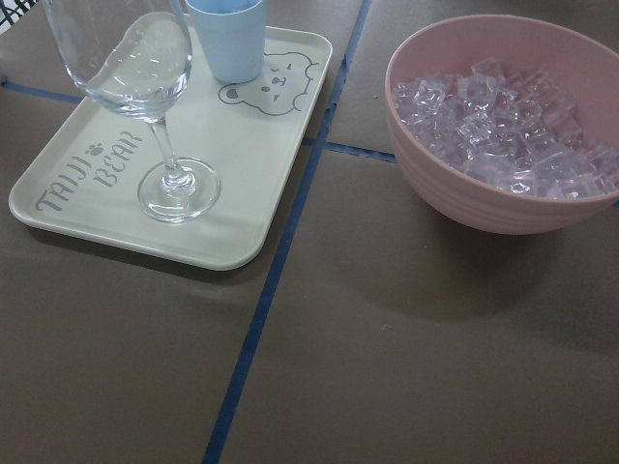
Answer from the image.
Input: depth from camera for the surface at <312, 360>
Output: About 313 millimetres.
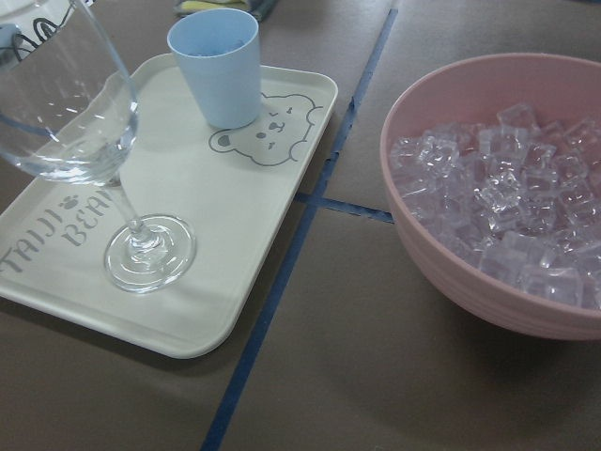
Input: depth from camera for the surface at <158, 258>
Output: About 328 millimetres.
